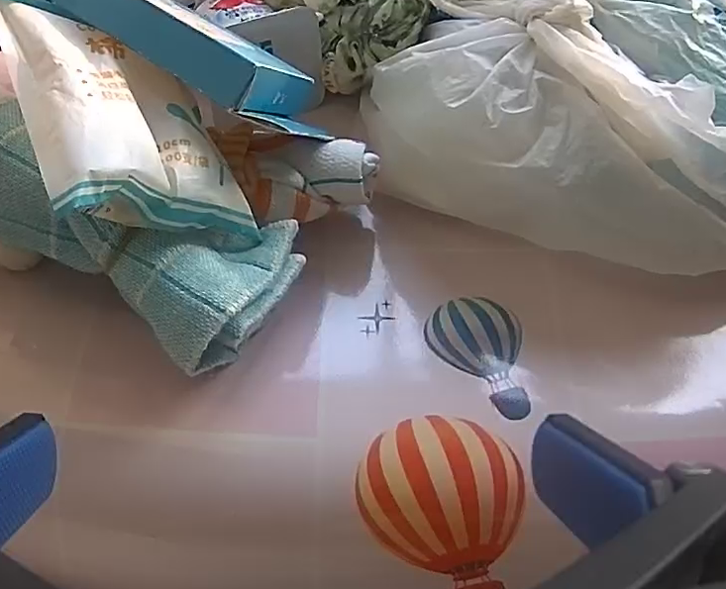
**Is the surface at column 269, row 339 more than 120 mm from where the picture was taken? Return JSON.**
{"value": true}

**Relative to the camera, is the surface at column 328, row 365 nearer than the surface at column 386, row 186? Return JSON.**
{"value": true}

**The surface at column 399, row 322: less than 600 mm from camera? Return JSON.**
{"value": true}

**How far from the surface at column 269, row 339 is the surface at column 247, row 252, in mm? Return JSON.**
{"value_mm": 37}

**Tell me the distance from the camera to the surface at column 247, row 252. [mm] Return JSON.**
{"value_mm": 284}

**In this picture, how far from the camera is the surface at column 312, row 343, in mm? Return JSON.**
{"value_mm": 297}

